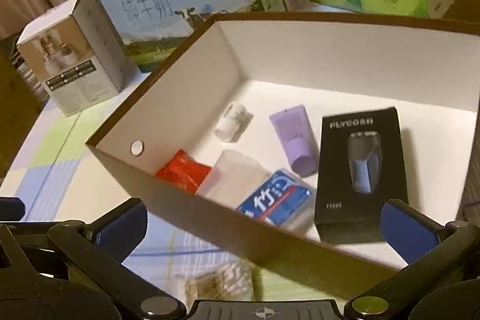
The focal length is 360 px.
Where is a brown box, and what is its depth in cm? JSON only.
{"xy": [333, 64], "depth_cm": 42.4}
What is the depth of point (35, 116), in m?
1.320
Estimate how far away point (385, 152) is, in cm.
31.1
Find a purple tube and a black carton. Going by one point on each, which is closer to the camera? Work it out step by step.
Purple tube: pixel (290, 122), depth ≈ 42.5 cm
Black carton: pixel (362, 157), depth ≈ 31.5 cm
Depths: 31.5 < 42.5
Closer to the camera: black carton
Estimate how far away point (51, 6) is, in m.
1.406
